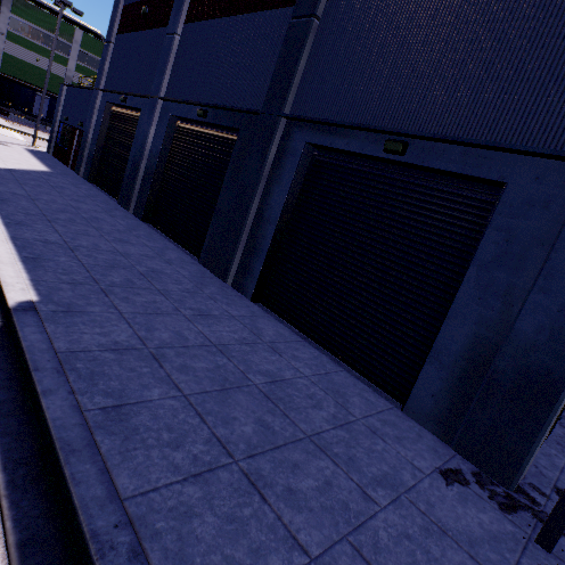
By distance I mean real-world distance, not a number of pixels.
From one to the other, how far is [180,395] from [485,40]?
25.7ft

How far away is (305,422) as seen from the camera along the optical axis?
5.33 m

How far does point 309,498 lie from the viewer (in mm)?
3977

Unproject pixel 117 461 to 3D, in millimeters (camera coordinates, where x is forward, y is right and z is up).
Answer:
(3623, -1581, -1731)

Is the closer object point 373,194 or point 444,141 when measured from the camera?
point 444,141

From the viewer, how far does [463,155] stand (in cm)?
644

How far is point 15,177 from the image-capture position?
583 inches

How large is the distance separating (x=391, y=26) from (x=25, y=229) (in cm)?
977

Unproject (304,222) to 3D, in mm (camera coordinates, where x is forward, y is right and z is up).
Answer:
(9478, 600, 1568)

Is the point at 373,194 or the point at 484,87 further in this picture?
the point at 373,194

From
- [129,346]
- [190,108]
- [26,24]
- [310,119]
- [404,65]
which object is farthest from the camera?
[26,24]

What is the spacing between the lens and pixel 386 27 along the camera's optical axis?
7.81m

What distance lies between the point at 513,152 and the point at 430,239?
202 cm

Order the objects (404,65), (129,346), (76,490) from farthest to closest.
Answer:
1. (404,65)
2. (129,346)
3. (76,490)

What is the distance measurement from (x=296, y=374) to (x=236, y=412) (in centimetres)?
193

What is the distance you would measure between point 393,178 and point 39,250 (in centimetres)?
790

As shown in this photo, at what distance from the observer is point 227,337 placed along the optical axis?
7179 mm

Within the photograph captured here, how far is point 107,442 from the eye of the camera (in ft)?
12.5

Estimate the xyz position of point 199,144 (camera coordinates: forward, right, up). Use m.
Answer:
(13.49, -3.02, 5.12)

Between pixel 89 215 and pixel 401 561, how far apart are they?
13167 mm

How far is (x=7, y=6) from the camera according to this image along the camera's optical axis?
4699 centimetres

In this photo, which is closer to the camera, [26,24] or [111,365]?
[111,365]

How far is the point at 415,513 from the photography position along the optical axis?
14.1 feet
